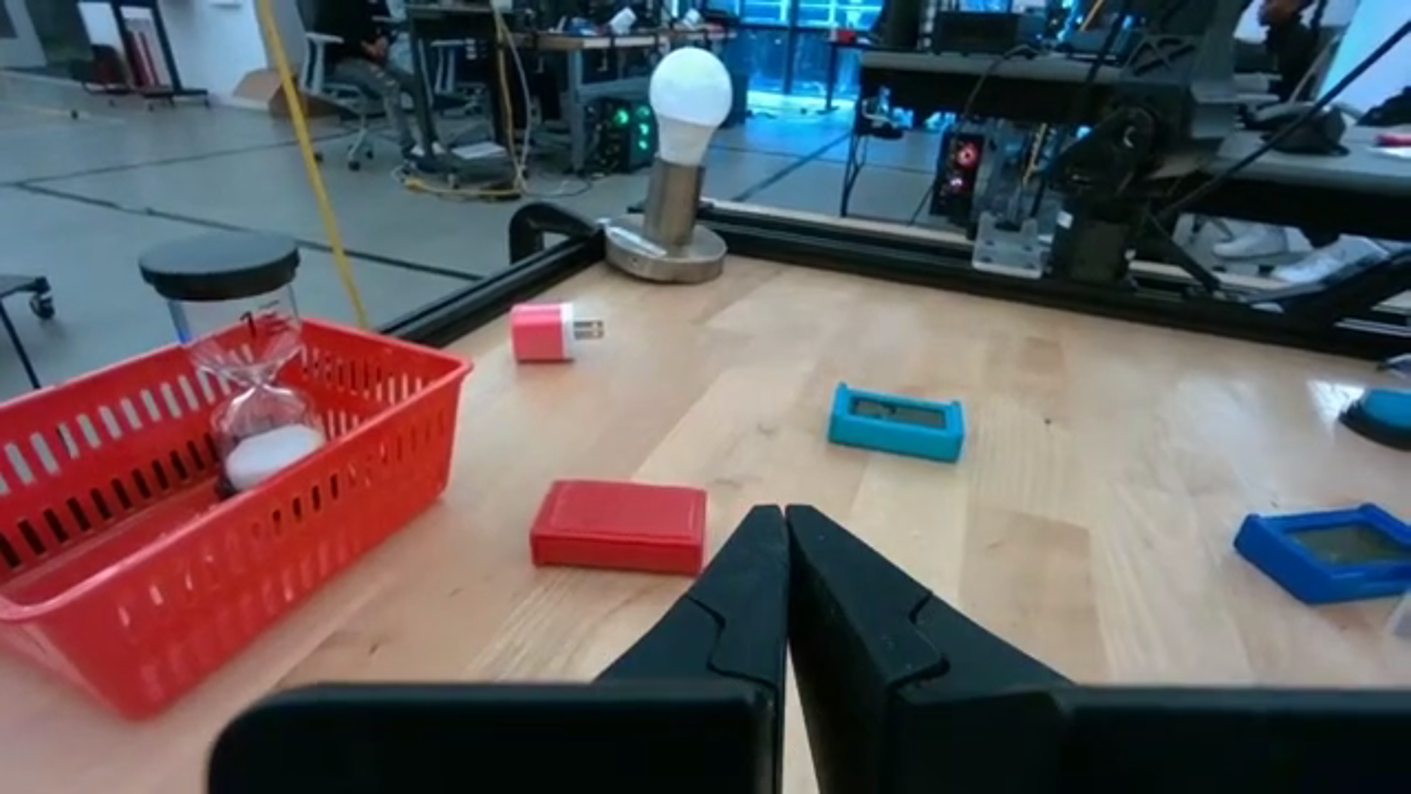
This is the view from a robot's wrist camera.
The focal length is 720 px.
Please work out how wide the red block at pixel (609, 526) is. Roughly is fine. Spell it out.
Three centimetres
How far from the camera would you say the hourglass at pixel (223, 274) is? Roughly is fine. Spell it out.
Twenty-three centimetres
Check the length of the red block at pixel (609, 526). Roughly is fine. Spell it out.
Six centimetres
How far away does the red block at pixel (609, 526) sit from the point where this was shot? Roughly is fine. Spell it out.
Twenty-five centimetres
